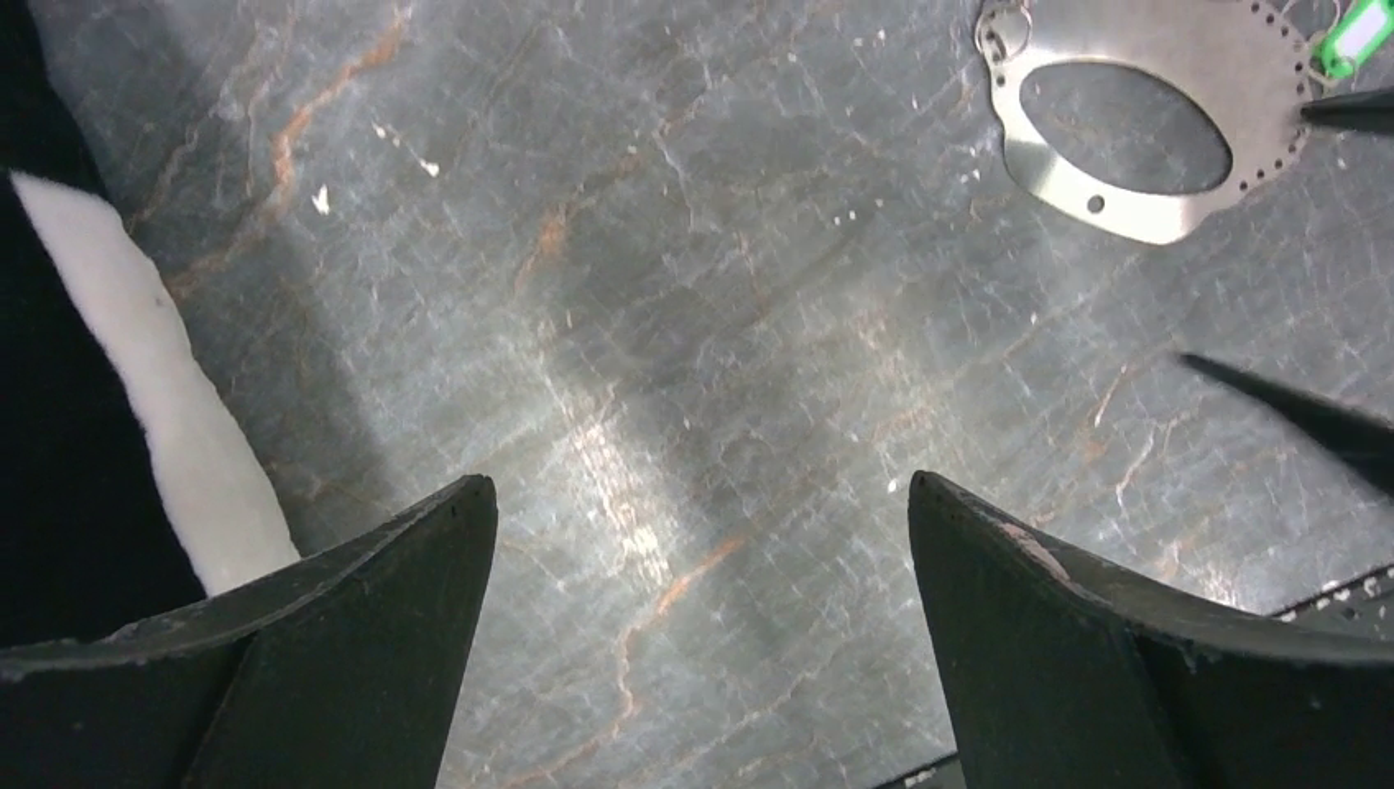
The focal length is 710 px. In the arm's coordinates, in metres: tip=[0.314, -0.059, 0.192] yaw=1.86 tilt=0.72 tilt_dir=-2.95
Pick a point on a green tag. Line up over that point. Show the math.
Green tag: pixel (1343, 41)
Spot straight below the gripper: (669, 371)
Gap right in the picture ≈ 0.316 m
Gap up in the picture ≈ 0.147 m
Picture right, in the arm's axes = (cos(yaw), sin(yaw)) = (cos(1.86), sin(1.86)) = (-0.285, 0.958)
Picture up, in the arm's axes = (-sin(yaw), cos(yaw)) = (-0.958, -0.285)
Move = gap right × picture right + gap up × picture up = 0.316 × (-0.285, 0.958) + 0.147 × (-0.958, -0.285) = (-0.231, 0.261) m
New position = tip + move = (0.314, -0.059) + (-0.231, 0.261) = (0.083, 0.202) m
Distance to move = √((-0.231)² + 0.261²) = 0.349 m
Already lined up (within 0.02 m)? 0.349 ≥ 0.02, so no
